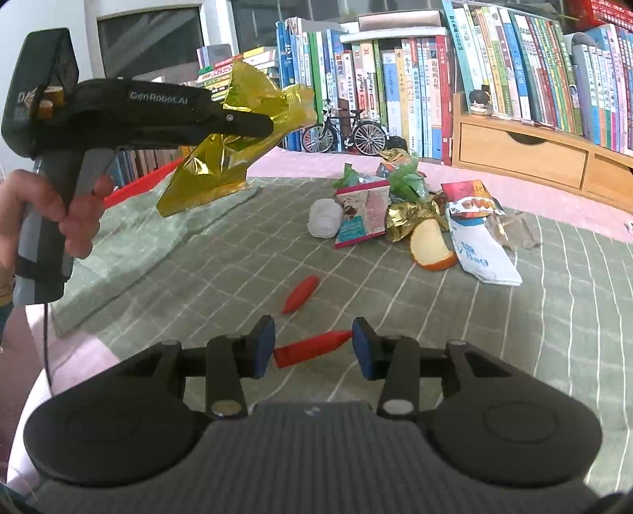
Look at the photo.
Input: Seen in the photo, is the white wad positioned left or right of the bread slice?
Output: Left.
Input: Please say whether the white wad appears left or right of the white printed bag near (483, 249) in the photo.
Output: Left.
Input: left or right: which way does the pink-and-teal carton near (362, 216) go to reach the white printed bag near (483, 249)?
Output: Right.
Input: In the robot's view, is the white wad narrower than 10 millimeters? Answer yes or no.
Output: No.
